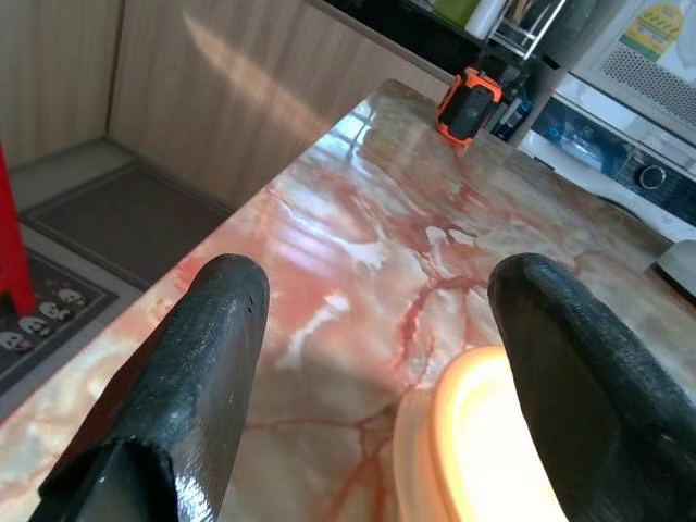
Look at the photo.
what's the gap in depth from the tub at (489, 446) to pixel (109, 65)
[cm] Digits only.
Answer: 109.3
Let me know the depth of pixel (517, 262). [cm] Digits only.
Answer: 10.1
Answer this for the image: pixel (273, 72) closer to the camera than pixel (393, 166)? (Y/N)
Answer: N
